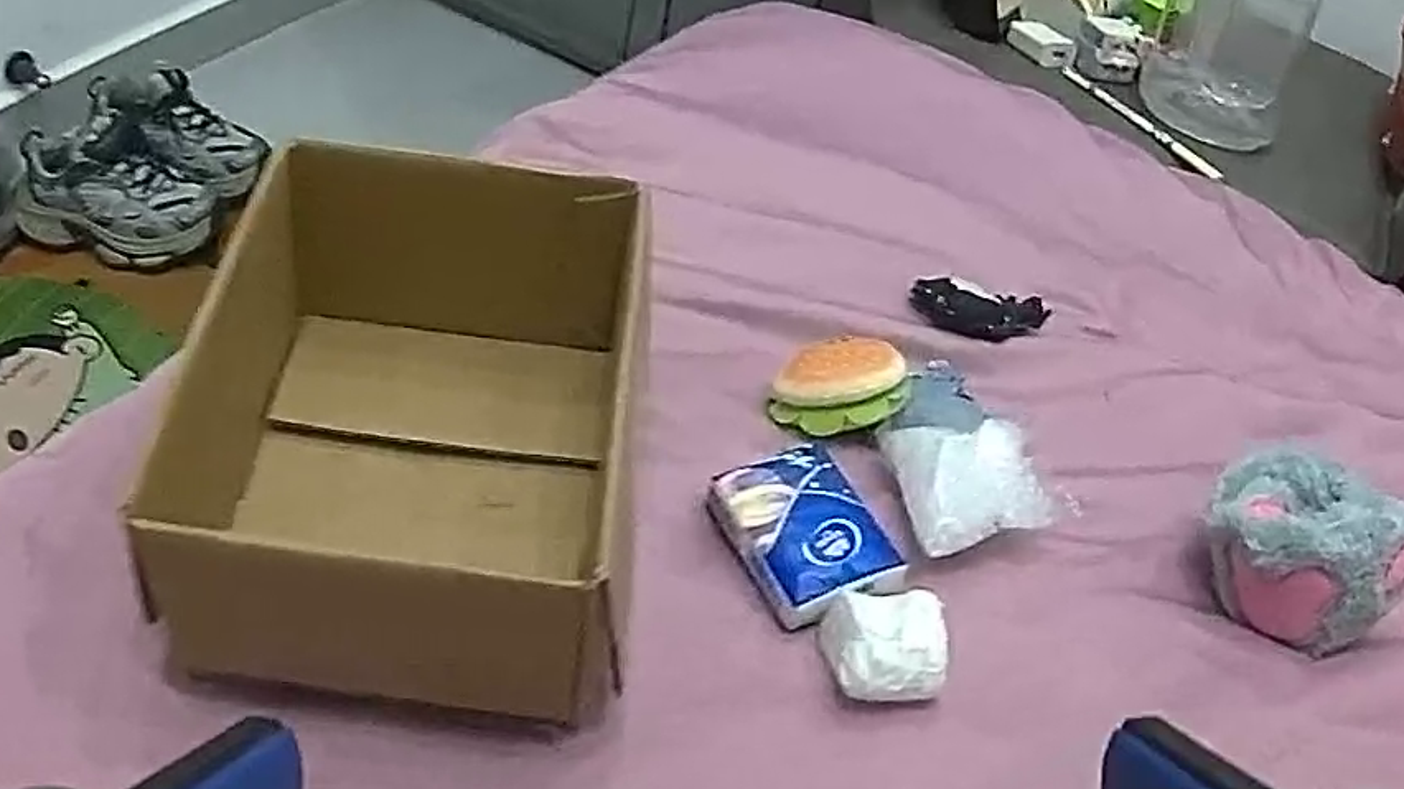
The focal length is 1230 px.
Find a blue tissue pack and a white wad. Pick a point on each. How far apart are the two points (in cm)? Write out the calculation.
Blue tissue pack: pixel (806, 532), depth ≈ 46.4 cm
White wad: pixel (884, 639), depth ≈ 42.5 cm
Gap across the image ≈ 4.3 cm
Depth gap = 46.4 − 42.5 = 3.9 cm
Distance = √(gap across the image² + depth gap²) = √(4.3² + 3.9²) = 5.8 cm
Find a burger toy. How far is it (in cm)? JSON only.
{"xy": [841, 384], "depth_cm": 51.4}
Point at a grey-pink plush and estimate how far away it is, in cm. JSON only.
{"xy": [1312, 547], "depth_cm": 43.7}
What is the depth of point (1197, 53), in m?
0.832
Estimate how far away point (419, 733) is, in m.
0.401
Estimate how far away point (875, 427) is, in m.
0.525
